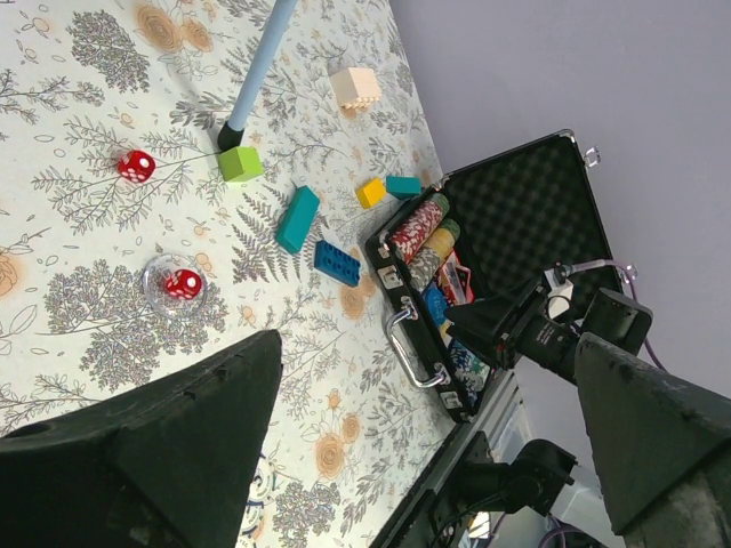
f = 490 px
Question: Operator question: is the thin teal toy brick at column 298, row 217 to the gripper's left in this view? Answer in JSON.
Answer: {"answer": true}

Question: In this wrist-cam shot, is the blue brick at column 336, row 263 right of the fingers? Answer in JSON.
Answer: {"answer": false}

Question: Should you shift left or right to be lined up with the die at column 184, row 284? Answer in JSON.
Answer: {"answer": "left"}

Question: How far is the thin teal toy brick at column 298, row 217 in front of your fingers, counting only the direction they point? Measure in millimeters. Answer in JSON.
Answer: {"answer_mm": 285}

